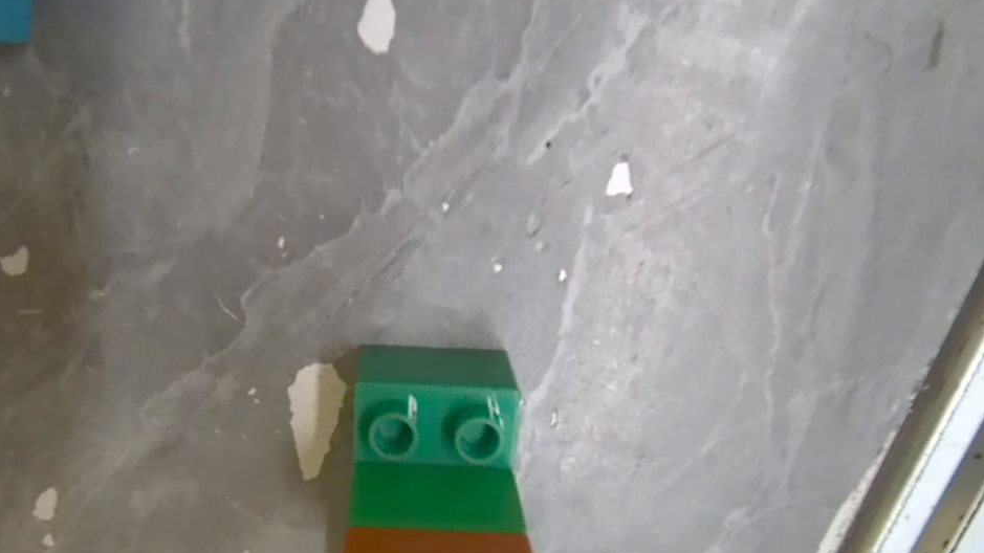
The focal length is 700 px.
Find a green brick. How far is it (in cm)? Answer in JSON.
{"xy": [437, 397], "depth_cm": 13.1}
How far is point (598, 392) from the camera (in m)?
0.151
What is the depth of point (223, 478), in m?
0.159
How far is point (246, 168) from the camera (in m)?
0.135
